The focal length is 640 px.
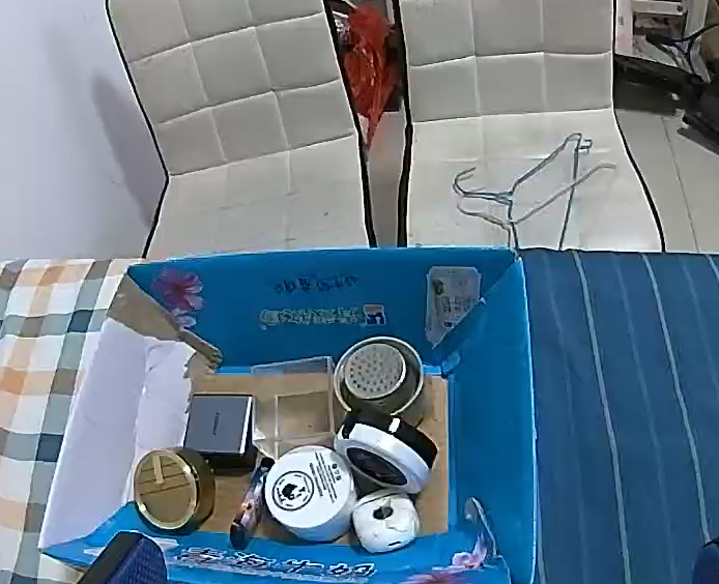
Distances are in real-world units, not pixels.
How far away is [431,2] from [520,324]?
70.0 centimetres

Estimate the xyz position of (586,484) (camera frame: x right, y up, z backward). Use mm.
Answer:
(187, -158, -489)

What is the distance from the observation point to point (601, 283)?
1.940ft

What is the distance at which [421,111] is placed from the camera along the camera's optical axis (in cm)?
113.6

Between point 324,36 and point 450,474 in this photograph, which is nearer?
point 450,474

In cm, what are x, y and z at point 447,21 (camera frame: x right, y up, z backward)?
(13.4, 45.3, -99.1)

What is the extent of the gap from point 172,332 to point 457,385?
0.921 feet

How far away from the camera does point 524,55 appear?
40.84 inches

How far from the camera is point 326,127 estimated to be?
1.132 m

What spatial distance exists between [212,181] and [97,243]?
0.272m

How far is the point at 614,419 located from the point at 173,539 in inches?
15.63

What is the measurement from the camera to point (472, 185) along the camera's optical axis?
106.0 centimetres

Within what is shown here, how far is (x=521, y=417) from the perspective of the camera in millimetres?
428

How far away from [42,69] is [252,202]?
17.83 inches

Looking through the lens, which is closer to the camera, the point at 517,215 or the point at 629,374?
the point at 629,374

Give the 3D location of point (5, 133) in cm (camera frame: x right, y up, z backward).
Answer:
(-56.3, 26.1, -88.2)

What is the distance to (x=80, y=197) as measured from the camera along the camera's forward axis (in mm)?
1123

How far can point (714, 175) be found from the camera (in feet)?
4.991

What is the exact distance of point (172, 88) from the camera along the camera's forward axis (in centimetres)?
103.8

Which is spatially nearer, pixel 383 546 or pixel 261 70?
pixel 383 546

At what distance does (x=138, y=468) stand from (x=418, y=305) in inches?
11.32
